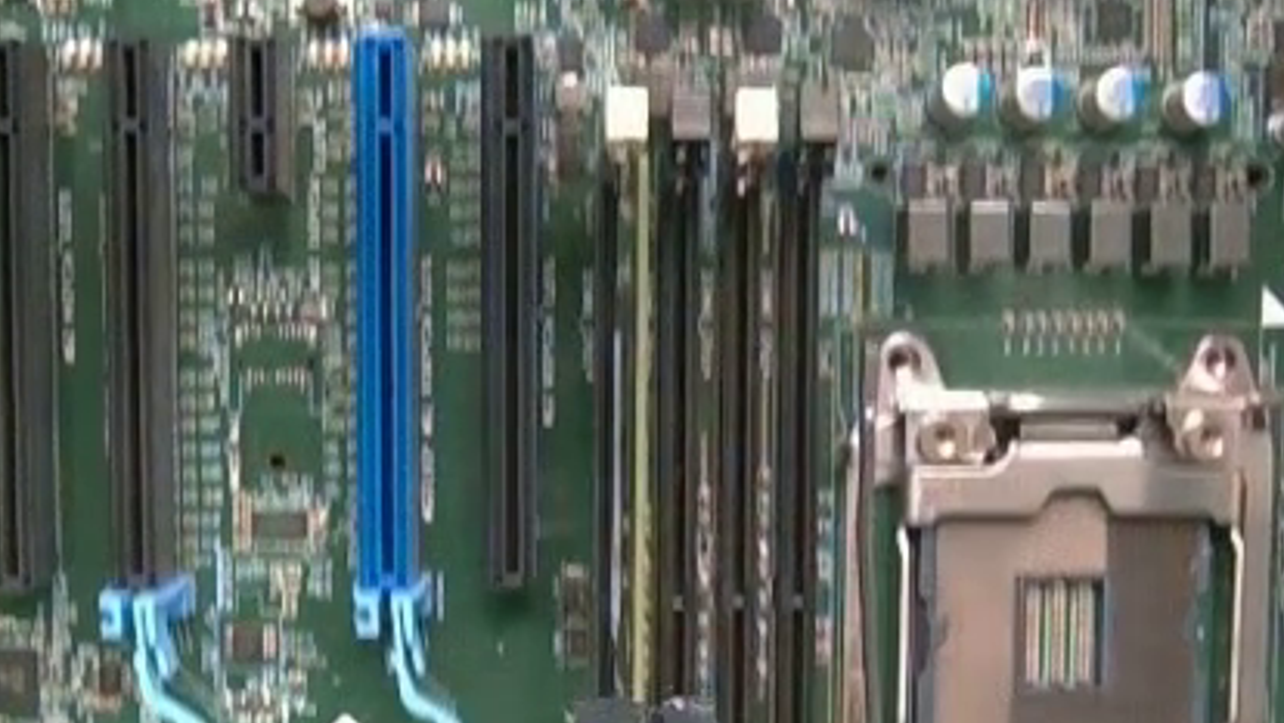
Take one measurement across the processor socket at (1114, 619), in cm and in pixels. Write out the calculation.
True span ≈ 6.6 cm
Edge pixels: (902, 622), (1268, 618)
Apparent span = √((1268 - 902)² + (622 - 618)²) = 366 px
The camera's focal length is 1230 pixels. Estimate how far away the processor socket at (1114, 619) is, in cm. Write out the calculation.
Depth = focal length · true span / apparent span = 1230 · 6.6 / 366 = 22.2 cm
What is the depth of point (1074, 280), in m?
0.211
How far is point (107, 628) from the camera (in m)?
0.194
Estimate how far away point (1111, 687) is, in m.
0.212
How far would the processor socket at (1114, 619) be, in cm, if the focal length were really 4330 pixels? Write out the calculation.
Depth = focal length · true span / apparent span = 4330 · 6.6 / 366 = 78.1 cm
